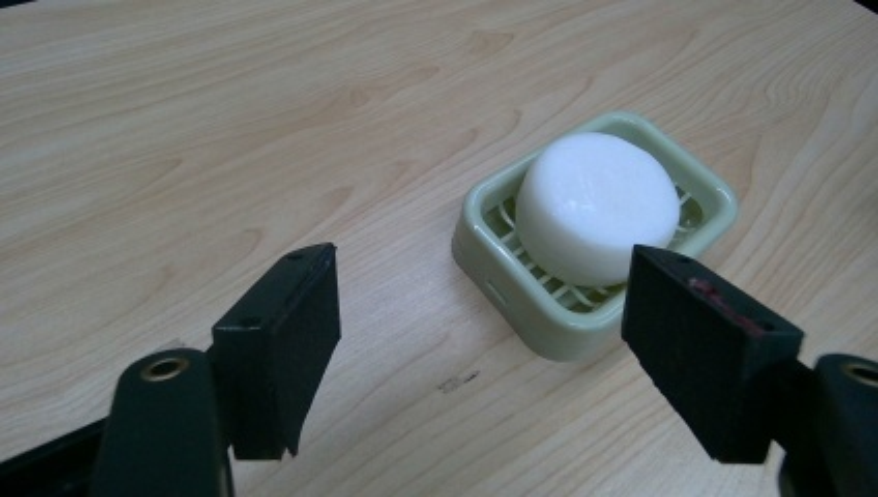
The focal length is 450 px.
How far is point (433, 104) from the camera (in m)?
0.27
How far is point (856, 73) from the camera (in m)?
0.33
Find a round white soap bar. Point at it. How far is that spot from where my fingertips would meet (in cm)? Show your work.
Where the fingertips would meet: at (477, 278), depth ~ 11.4 cm
Round white soap bar: at (595, 203), depth ~ 17.9 cm
Ahead = object depth - fingertip depth = 17.9 - 11.4 = 6.5 cm
Right of the fingertips ~ 5.3 cm
Down from the fingertips ~ -2.5 cm
Straight-line distance = sqrt(ahead**2 + right**2 + down**2) = sqrt(6.5**2 + 5.3**2 + (-2.5)**2) = 8.8 cm
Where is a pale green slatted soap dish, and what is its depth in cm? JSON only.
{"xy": [562, 315], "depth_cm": 17.6}
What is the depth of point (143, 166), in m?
0.23
